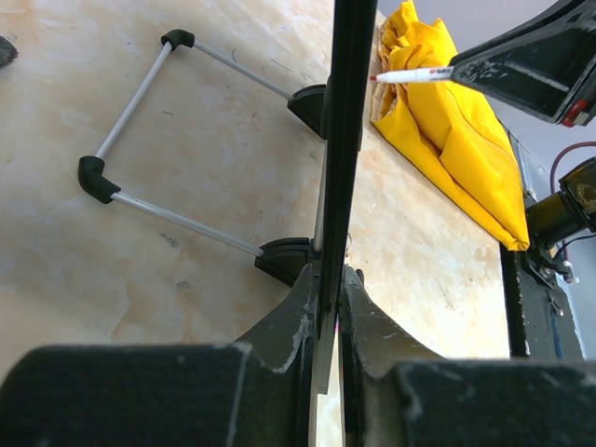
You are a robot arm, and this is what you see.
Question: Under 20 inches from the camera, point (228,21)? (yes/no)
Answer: yes

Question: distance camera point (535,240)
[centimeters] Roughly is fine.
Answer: 52

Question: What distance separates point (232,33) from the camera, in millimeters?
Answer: 349

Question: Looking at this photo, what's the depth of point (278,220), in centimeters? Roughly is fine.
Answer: 27

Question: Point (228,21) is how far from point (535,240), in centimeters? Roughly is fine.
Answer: 46

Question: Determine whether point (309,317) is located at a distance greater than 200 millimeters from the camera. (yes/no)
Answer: no

